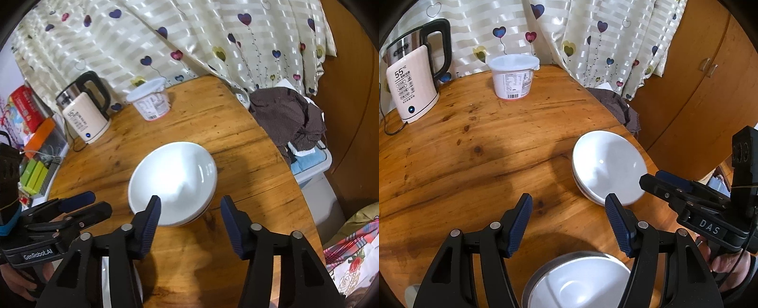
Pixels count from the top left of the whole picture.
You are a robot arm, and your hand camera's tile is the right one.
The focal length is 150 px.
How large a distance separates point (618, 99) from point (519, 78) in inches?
22.88

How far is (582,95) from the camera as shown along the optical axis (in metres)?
0.38

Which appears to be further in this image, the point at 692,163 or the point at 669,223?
the point at 692,163

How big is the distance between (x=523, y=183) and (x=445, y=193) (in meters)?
0.13

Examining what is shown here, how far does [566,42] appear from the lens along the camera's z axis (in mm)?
462

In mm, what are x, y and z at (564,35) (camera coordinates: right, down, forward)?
(-11, -499, 432)

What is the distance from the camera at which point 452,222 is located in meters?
0.14

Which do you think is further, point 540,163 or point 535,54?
point 535,54

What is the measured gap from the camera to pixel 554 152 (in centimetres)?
24.7

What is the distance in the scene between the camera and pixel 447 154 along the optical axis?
0.19m

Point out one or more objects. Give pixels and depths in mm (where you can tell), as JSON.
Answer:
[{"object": "white lidded tub", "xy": [512, 76], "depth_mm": 247}, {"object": "electric kettle", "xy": [412, 78]}, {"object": "wooden table", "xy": [474, 151], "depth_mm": 209}, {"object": "steel dish", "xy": [578, 282], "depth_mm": 131}]

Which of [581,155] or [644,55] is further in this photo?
[644,55]

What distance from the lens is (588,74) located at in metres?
0.70

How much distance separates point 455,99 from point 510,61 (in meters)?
0.18

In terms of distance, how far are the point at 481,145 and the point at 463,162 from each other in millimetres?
44

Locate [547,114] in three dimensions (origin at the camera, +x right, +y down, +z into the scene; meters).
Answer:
(-0.044, -0.094, 0.298)

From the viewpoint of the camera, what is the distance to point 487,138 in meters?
0.23

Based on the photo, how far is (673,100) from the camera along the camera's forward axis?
25.11 inches
